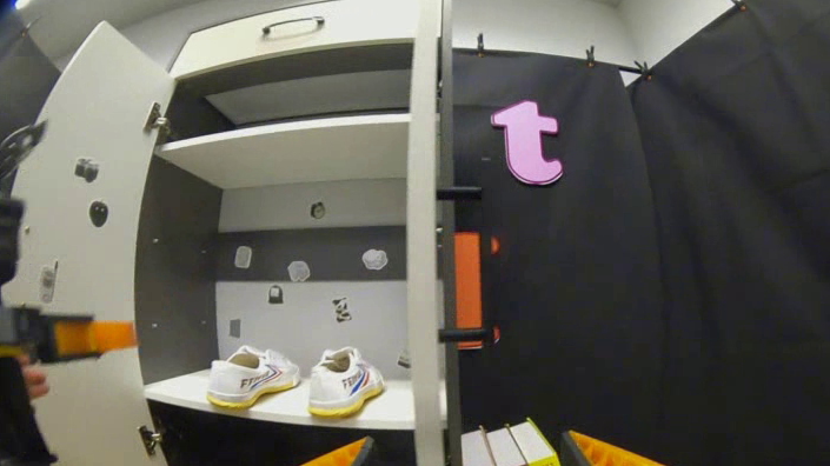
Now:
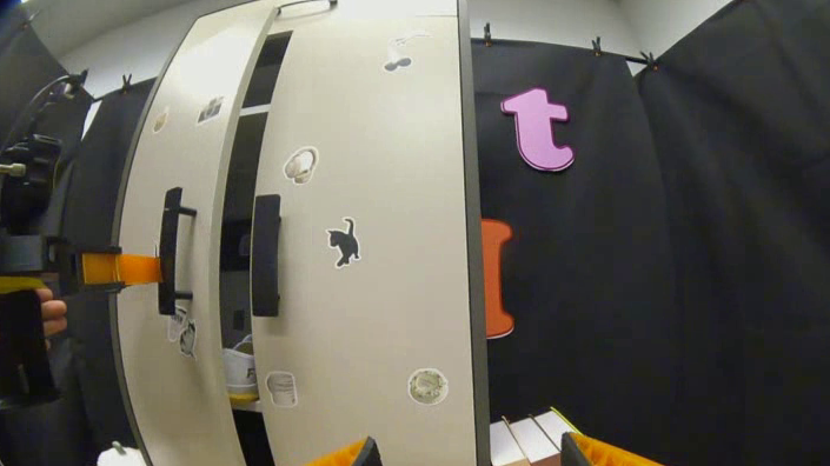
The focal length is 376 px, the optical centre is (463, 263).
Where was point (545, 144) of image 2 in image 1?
[534, 157]
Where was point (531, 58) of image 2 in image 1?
[523, 69]
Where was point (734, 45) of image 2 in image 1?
[728, 58]
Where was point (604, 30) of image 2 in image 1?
[600, 37]
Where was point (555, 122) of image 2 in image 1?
[545, 135]
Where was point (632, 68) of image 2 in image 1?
[626, 78]
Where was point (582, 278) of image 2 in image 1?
[567, 289]
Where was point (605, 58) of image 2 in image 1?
[598, 68]
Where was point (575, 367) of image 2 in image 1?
[555, 382]
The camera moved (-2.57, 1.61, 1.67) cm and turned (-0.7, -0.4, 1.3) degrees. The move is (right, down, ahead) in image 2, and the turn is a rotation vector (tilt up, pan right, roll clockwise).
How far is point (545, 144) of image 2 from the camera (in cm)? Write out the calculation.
Same point in image 1: (534, 157)
Lens distortion: too large to triangulate
Depth by eye ~ 90.0 cm
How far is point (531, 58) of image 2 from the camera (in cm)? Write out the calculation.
Same point in image 1: (523, 69)
Lens distortion: too large to triangulate
Depth by eye ~ 93.9 cm
